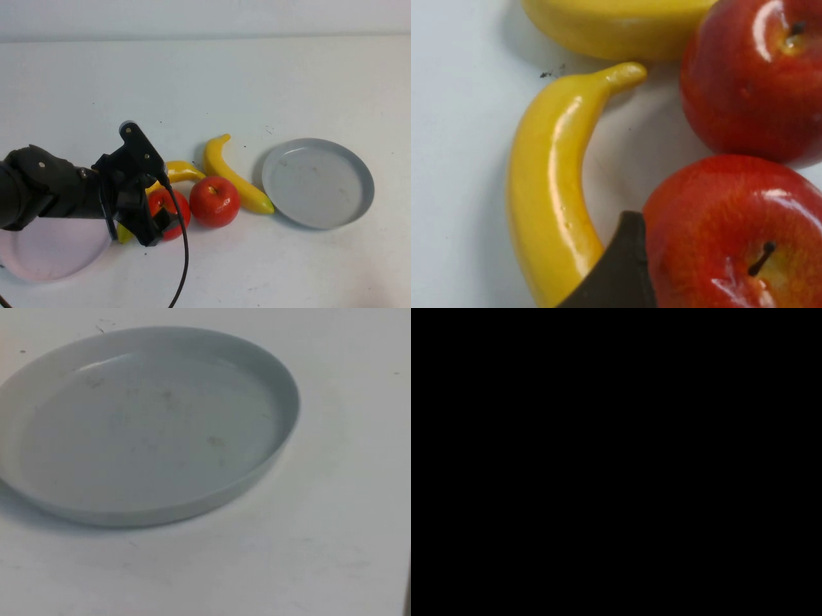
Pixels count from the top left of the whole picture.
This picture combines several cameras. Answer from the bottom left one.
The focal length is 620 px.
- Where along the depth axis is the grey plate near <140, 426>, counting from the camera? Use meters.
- 0.40 m.
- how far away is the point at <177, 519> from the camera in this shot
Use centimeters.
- 34 cm.
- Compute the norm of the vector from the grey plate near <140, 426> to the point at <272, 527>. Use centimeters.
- 12 cm.
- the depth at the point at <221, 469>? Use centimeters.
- 36 cm.
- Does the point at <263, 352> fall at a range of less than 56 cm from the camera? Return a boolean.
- True
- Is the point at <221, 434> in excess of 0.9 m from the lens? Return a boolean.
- False
